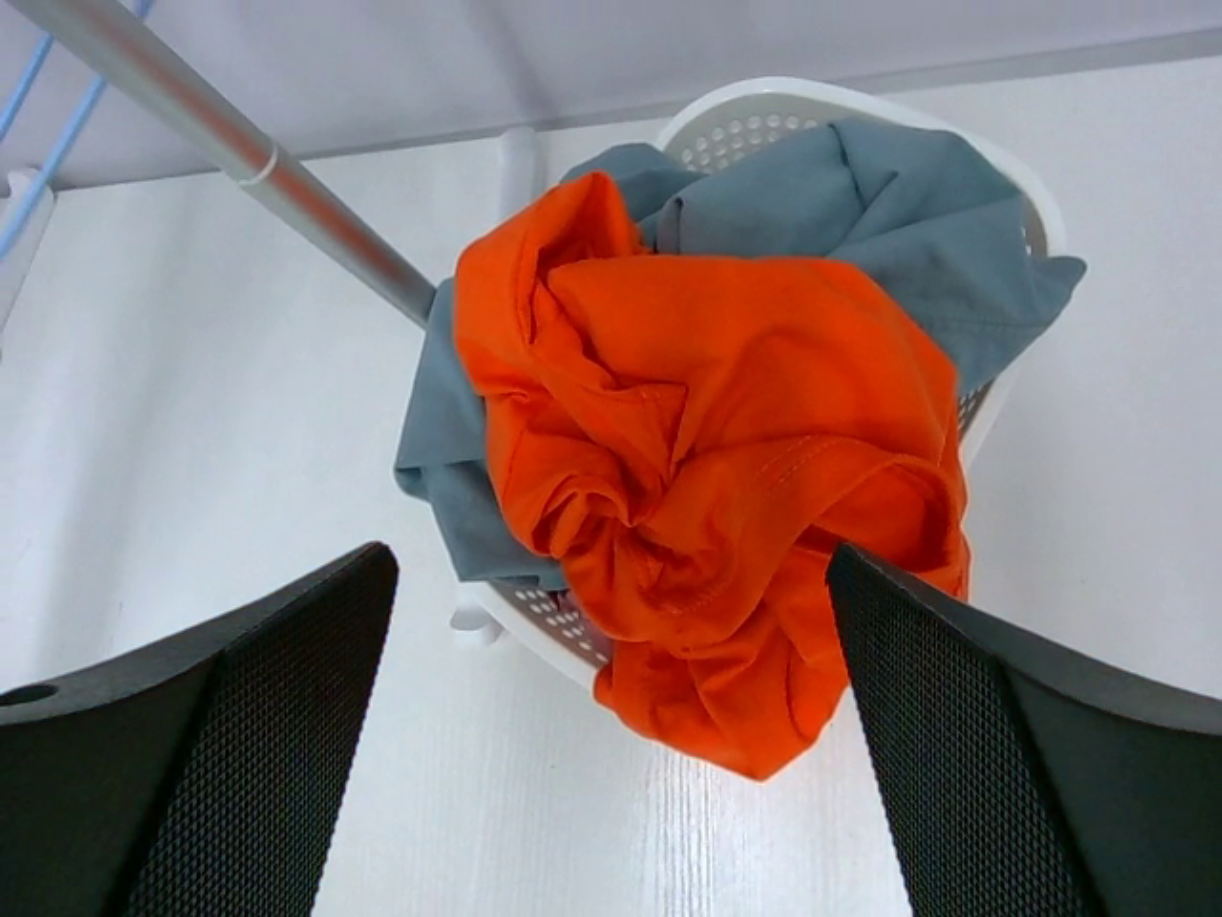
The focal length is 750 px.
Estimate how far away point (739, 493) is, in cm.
30.4
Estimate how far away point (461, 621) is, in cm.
48.8
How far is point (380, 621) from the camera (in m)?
0.14
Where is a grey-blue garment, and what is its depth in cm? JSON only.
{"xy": [902, 201], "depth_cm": 32.8}
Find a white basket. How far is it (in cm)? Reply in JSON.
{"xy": [745, 115], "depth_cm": 44.8}
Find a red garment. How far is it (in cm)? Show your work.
Pixel: (707, 421)
Edges: (564, 571), (863, 275)
Span in the image = √((863 - 564)² + (571 - 275)²) = 421 px
Physical span ≈ 18.9 cm
Depth = focal length × physical span / span in the image = 750 × 18.9 / 421 = 33.7 cm
